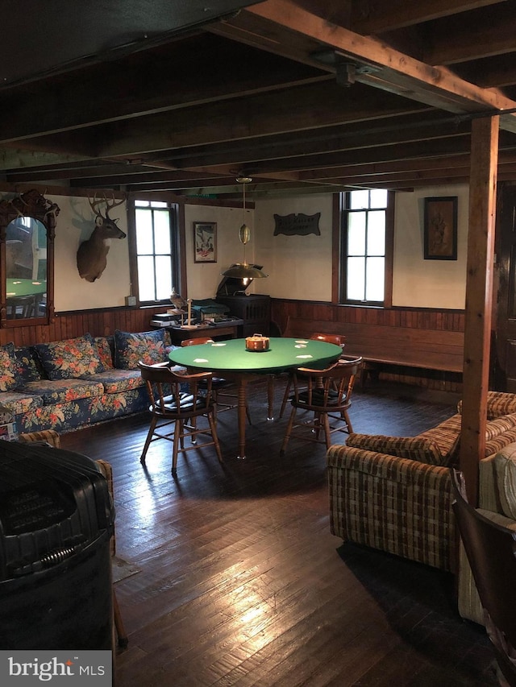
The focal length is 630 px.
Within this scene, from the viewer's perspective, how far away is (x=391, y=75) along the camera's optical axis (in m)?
2.32

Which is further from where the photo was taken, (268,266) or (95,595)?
(268,266)

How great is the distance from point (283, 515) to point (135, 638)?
1.49 meters

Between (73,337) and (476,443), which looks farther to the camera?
(73,337)

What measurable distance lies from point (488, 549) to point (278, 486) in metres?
3.08

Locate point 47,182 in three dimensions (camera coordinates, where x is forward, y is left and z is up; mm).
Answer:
(6691, 2252, 1722)

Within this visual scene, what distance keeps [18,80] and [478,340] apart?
2272 mm

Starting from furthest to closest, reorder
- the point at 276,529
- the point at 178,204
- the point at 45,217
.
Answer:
the point at 178,204, the point at 45,217, the point at 276,529

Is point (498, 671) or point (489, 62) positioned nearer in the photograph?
point (498, 671)

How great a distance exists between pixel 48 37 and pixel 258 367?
3.97 meters

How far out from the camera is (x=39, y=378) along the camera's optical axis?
639 centimetres

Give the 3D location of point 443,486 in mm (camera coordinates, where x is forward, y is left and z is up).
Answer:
(3217, -954, -733)

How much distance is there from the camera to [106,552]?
144cm

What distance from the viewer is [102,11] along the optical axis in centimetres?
109

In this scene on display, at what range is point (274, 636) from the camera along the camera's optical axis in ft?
9.37

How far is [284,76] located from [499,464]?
1.91 meters

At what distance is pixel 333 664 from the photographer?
2.66 m

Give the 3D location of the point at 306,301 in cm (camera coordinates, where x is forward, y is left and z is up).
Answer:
(871, -68, 58)

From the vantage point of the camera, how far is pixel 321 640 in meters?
2.83

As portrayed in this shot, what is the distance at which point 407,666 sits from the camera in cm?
265

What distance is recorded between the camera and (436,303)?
7480mm

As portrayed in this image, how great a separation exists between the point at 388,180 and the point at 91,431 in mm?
3838

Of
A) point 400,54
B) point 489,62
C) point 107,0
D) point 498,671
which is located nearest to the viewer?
point 107,0
